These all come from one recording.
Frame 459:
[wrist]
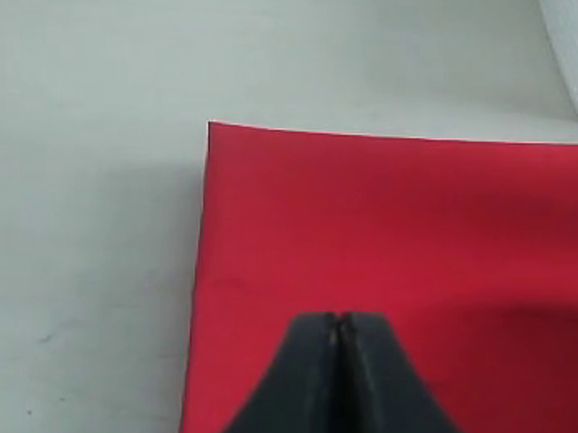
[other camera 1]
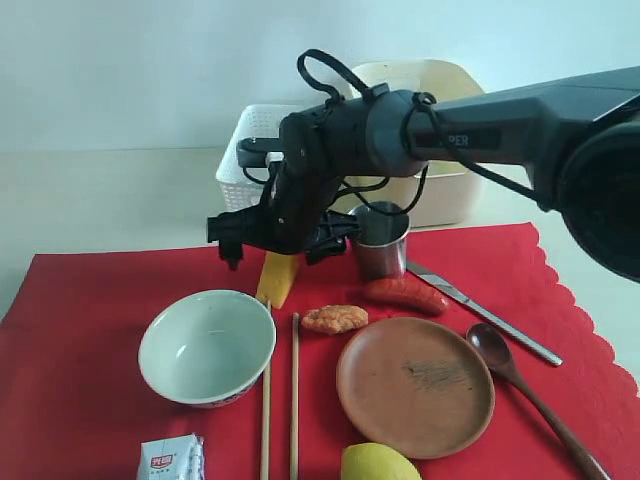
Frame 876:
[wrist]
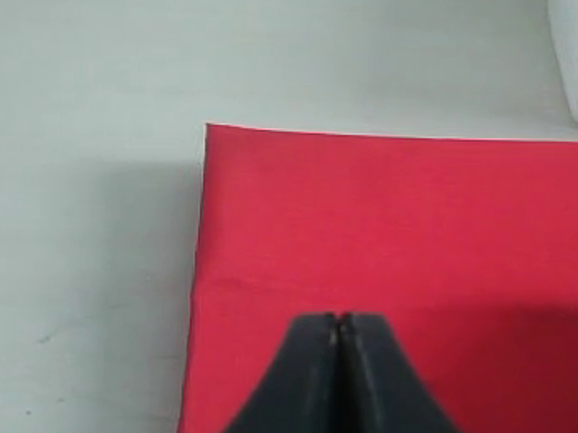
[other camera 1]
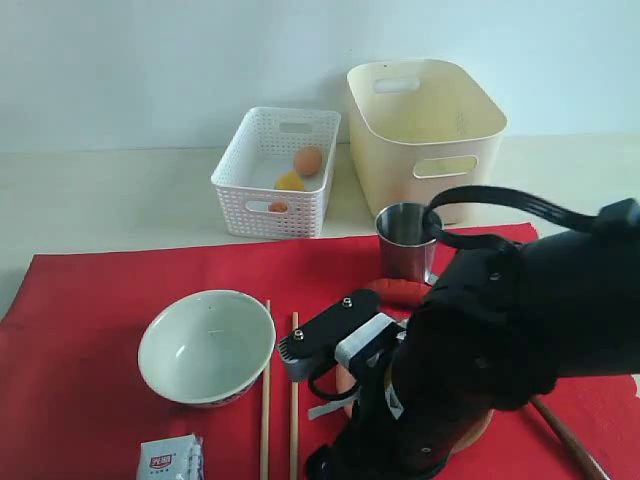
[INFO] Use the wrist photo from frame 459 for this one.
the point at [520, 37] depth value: 57 centimetres
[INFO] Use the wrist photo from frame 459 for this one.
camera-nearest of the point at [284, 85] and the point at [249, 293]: the point at [249, 293]
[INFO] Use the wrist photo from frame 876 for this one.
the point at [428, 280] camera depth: 36 centimetres
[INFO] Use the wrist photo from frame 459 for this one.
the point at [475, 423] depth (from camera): 31 centimetres
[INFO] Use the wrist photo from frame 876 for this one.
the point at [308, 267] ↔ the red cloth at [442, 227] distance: 7 centimetres
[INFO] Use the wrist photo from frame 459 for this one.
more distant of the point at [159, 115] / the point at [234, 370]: the point at [159, 115]
